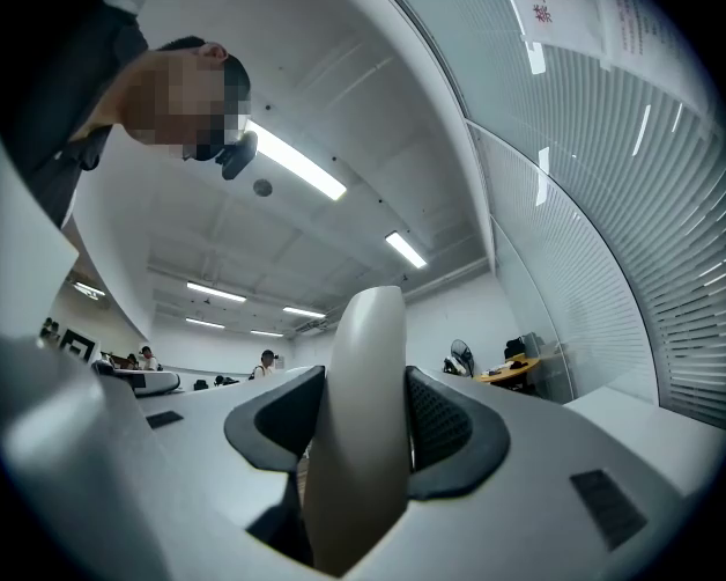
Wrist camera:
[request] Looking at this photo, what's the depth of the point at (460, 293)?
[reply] I'd say 369.6 cm.
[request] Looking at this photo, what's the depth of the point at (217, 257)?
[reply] I'd say 317.0 cm.
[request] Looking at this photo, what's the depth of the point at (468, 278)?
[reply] I'd say 363.2 cm.
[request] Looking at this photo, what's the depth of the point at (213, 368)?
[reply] I'd say 445.7 cm.
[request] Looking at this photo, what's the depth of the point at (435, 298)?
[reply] I'd say 406.5 cm.
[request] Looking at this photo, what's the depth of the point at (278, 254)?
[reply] I'd say 348.9 cm.
